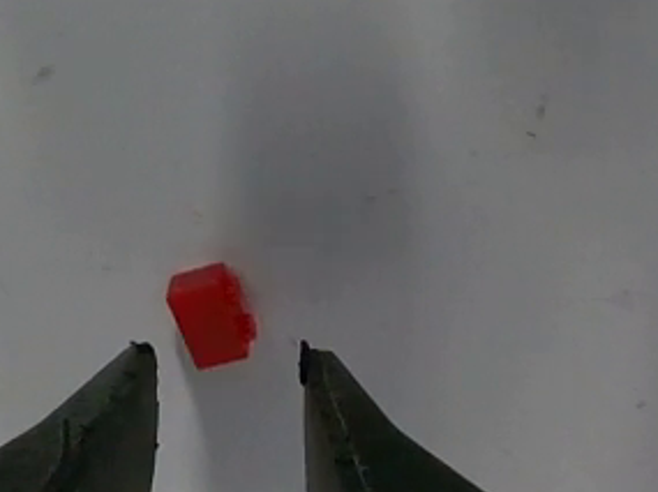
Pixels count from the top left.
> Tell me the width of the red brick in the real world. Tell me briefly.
About 1.3 cm across.
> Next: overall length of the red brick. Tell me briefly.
About 1.8 cm.
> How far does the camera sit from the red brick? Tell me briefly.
Around 15.6 cm.
